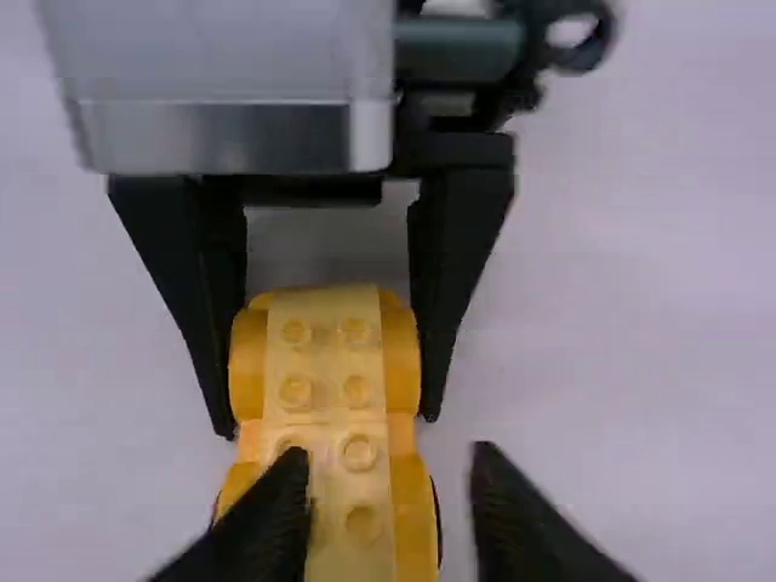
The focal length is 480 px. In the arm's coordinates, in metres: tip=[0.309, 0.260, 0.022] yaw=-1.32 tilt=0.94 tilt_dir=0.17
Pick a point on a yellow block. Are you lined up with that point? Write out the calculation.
Yellow block: at (324, 360)
Spot straight below the gripper: (384, 482)
Gap right in the image ≈ -0.016 m
Gap up in the image ≈ 0.031 m
Image right, in the arm's axes = (cos(yaw), sin(yaw)) = (cos(-1.32), sin(-1.32)) = (0.248, -0.969)
Image up, in the arm's axes = (-sin(yaw), cos(yaw)) = (0.969, 0.248)
Move = gap right × image right + gap up × image up = -0.016 × (0.248, -0.969) + 0.031 × (0.969, 0.248) = (0.026, 0.023) m
New position = tip + move = (0.309, 0.260) + (0.026, 0.023) = (0.335, 0.283) m
Distance to move = √(0.026² + 0.023²) = 0.035 m
Lined up (within 0.02 m)? 0.035 ≥ 0.02, so no
